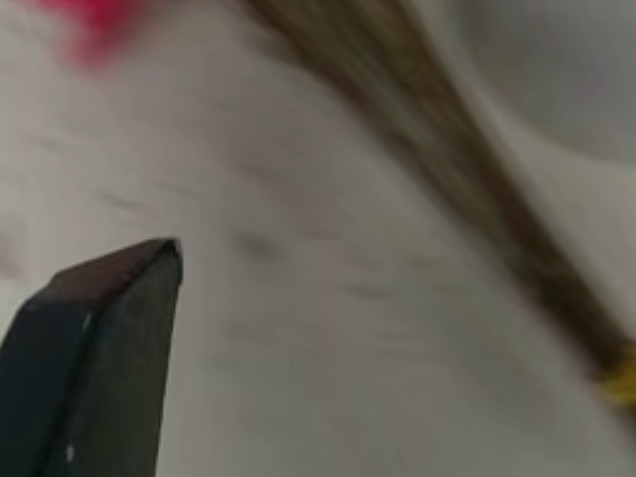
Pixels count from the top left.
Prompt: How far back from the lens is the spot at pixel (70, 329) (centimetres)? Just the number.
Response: 7.7

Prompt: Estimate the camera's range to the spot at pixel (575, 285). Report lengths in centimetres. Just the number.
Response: 16.8

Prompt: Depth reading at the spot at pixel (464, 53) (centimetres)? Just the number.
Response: 18.9

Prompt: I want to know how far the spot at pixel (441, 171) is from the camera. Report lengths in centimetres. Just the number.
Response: 17.1

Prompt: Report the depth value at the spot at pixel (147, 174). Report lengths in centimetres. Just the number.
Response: 18.2

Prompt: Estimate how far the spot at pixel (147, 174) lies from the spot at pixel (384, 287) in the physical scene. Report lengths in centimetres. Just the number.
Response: 4.9

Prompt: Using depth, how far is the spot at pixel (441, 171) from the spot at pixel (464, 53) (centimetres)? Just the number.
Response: 3.1

